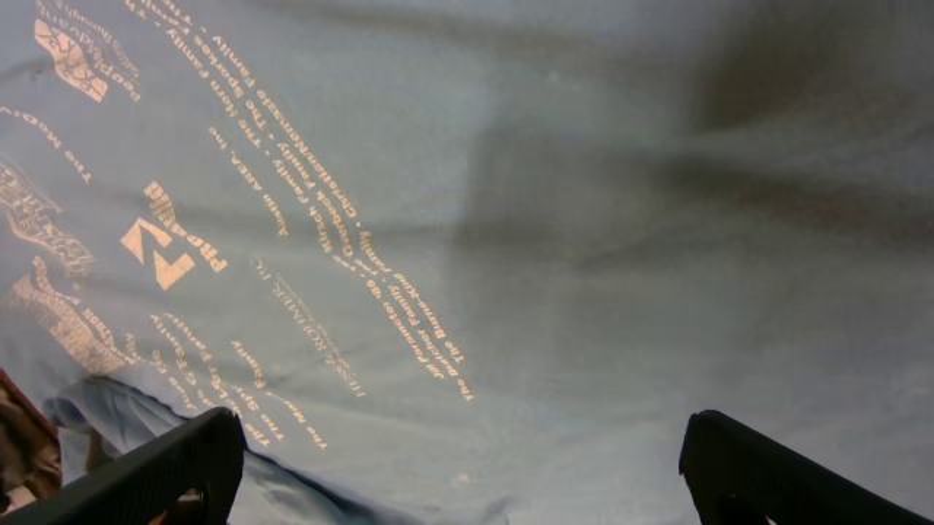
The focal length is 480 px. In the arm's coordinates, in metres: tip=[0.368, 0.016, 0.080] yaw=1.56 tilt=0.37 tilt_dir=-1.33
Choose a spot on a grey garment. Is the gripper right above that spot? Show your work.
Grey garment: at (628, 169)
Spot straight below the gripper: (551, 245)
Offset right in the image: about 0.021 m
Offset up in the image: about 0.030 m
Image right, in the arm's axes = (cos(yaw), sin(yaw)) = (cos(1.56), sin(1.56)) = (0.011, 1.000)
Image up, in the arm's axes = (-sin(yaw), cos(yaw)) = (-1.000, 0.011)
Move = offset right * image right + offset up * image up = 0.021 * (0.011, 1.000) + 0.030 * (-1.000, 0.011) = (-0.030, 0.021) m
New position = tip + move = (0.368, 0.016) + (-0.030, 0.021) = (0.338, 0.037) m
Distance to move = sqrt((-0.030)^2 + 0.021^2) = 0.037 m
Lined up (within 0.02 m)? 0.037 >= 0.02, so no
